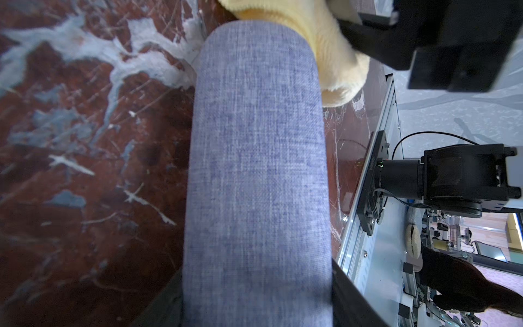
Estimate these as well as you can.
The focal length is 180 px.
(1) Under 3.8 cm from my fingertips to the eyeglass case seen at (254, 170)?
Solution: No.
